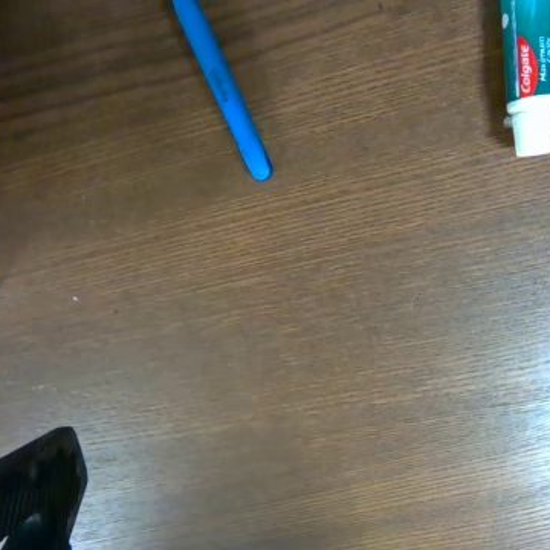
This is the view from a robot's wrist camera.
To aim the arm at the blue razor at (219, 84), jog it 4.7 centimetres left and 5.6 centimetres up.
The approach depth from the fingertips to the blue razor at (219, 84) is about 16.7 centimetres.
